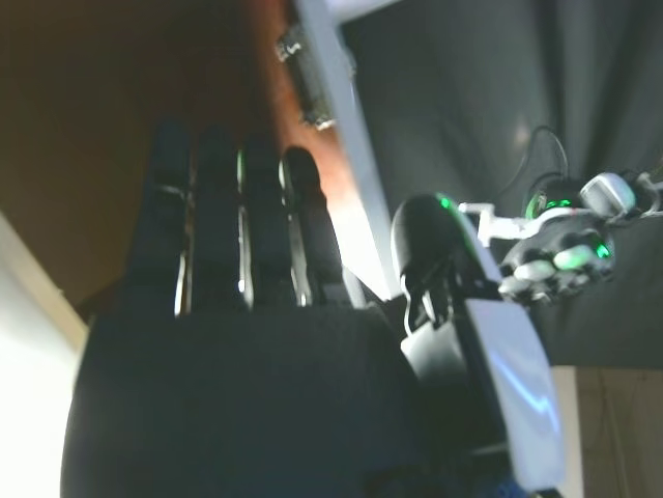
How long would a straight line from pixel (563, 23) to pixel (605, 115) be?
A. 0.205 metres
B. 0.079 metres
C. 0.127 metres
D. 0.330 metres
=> A.
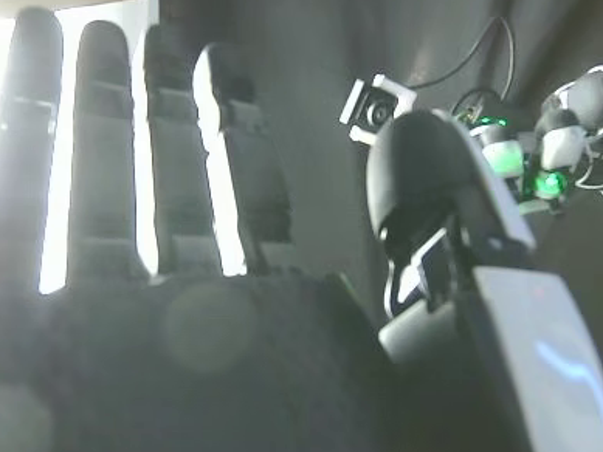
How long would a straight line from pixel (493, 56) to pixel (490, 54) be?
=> 0.006 metres
